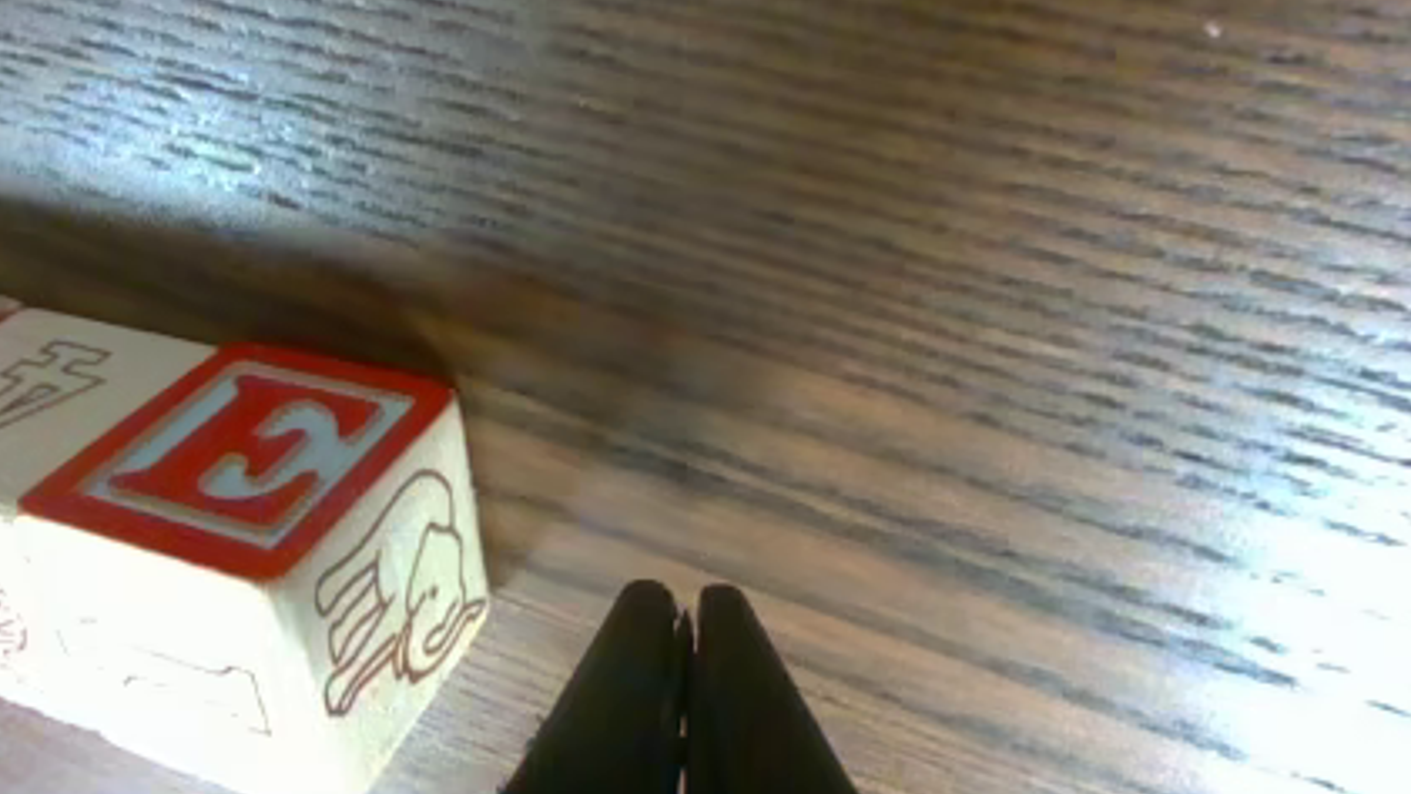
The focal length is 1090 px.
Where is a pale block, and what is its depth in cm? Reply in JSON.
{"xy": [253, 537], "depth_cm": 9.3}
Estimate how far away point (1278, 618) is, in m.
0.09
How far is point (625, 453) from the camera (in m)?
0.11
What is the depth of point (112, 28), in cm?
11.0
